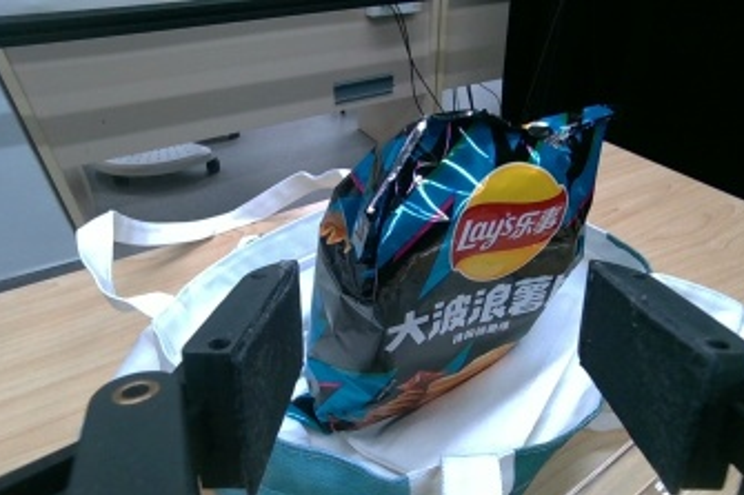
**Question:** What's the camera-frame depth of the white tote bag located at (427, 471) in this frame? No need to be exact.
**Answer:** 19 cm

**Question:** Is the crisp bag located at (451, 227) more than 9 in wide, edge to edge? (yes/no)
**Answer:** no

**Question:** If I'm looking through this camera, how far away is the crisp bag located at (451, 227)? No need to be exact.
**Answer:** 20 cm

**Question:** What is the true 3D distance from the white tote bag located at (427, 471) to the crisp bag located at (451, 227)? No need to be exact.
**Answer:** 10 cm

